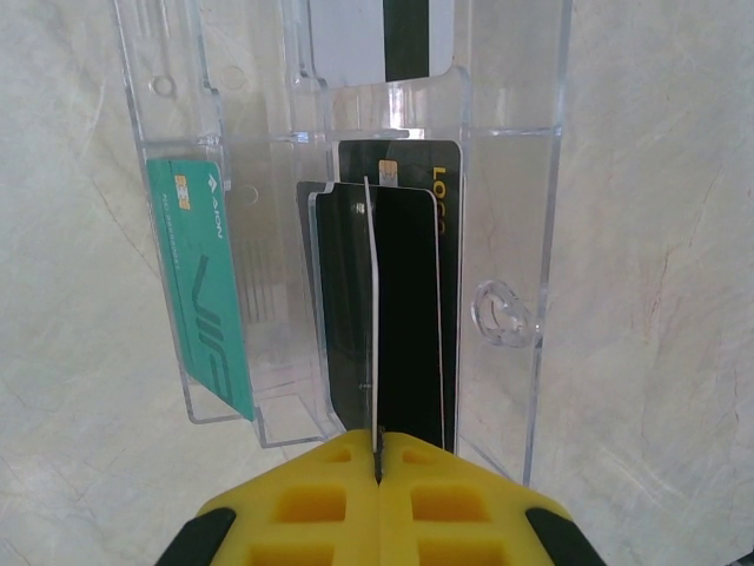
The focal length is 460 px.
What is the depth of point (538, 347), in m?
0.24
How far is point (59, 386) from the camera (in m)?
0.18
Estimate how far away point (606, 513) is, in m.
0.30
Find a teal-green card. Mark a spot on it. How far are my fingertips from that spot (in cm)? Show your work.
Where the fingertips would meet: at (378, 459), depth ≈ 9.3 cm
Teal-green card: at (203, 284), depth ≈ 15.8 cm
Forward = object depth - fingertip depth = 15.8 - 9.3 = 6.5 cm
Right of the fingertips ≈ -5.9 cm
Down from the fingertips ≈ -3.5 cm
Straight-line distance = √(forward² + right² + down²) = √(6.5² + (-5.9)² + (-3.5)²) = 9.5 cm
